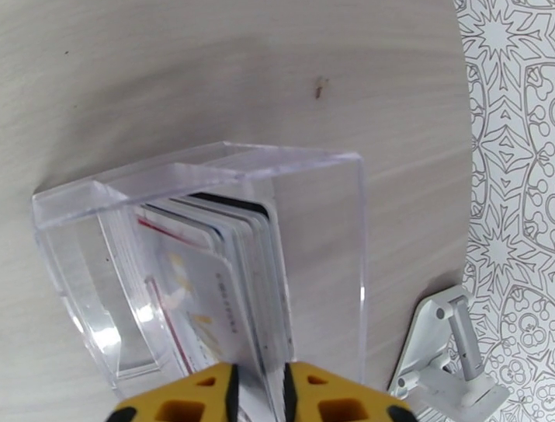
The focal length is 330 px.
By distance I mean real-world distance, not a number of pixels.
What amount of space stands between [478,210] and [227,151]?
10.64 inches

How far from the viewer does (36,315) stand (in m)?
0.116

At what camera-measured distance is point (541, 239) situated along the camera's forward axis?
0.217m

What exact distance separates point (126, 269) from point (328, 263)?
104mm

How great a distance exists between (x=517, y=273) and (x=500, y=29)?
231 mm

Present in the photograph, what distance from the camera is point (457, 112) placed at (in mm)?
193

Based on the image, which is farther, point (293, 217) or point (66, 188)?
point (293, 217)

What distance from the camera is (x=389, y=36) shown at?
15.6cm

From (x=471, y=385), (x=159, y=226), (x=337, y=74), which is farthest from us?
(x=471, y=385)

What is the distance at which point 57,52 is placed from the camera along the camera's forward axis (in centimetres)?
9.6

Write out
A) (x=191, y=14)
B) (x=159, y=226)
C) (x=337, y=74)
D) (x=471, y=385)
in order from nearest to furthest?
(x=159, y=226) → (x=191, y=14) → (x=337, y=74) → (x=471, y=385)

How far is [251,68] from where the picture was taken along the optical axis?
13.2cm

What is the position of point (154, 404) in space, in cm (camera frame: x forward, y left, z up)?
(6.2, 2.9, -4.6)

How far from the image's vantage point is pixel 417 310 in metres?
0.220

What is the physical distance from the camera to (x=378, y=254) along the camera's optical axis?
0.625 ft

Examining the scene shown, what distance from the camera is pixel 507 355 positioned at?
10.54 inches

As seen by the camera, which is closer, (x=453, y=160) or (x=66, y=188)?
(x=66, y=188)

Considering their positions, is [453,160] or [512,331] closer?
[453,160]

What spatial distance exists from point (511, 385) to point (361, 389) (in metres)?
0.360

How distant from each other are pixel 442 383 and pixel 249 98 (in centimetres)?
25.7

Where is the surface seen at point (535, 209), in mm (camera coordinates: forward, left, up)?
(218, -233, 2)

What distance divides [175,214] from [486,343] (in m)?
0.381

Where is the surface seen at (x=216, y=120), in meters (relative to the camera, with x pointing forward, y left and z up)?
(0.133, 0.025, 0.038)
